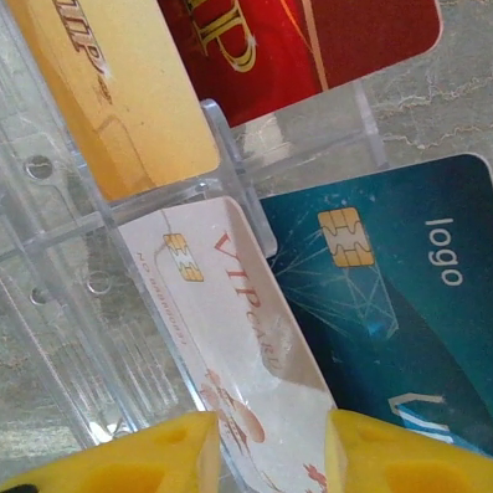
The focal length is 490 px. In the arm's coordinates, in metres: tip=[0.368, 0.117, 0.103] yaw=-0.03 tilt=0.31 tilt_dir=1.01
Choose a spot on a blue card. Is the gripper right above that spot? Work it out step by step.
Blue card: pixel (415, 317)
Where the gripper would land: (262, 400)
Offset right in the image ≈ 0.024 m
Offset up in the image ≈ 0.025 m
Image right, in the arm's axes = (cos(yaw), sin(yaw)) = (cos(-0.03), sin(-0.03)) = (1.000, -0.030)
Image up, in the arm's axes = (-sin(yaw), cos(yaw)) = (0.030, 1.000)
Move = offset right × image right + offset up × image up = 0.024 × (1.000, -0.030) + 0.025 × (0.030, 1.000) = (0.025, 0.024) m
Target = tip + move = (0.368, 0.117) + (0.025, 0.024) = (0.393, 0.141) m
Length of the move = √(0.025² + 0.024²) = 0.035 m
Lined up (within 0.02 m)? 0.035 ≥ 0.02, so no
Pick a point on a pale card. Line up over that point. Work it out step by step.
Pale card: pixel (221, 317)
Where the gripper would land: (262, 400)
Offset right in the image ≈ -0.009 m
Offset up in the image ≈ 0.019 m
Image right, in the arm's axes = (cos(yaw), sin(yaw)) = (cos(-0.03), sin(-0.03)) = (1.000, -0.030)
Image up, in the arm's axes = (-sin(yaw), cos(yaw)) = (0.030, 1.000)
Move = offset right × image right + offset up × image up = -0.009 × (1.000, -0.030) + 0.019 × (0.030, 1.000) = (-0.008, 0.019) m
Target = tip + move = (0.368, 0.117) + (-0.008, 0.019) = (0.360, 0.136) m
Length of the move = √((-0.008)² + 0.019²) = 0.021 m
Lined up before the move (within 0.02 m)? 0.021 ≥ 0.02, so no
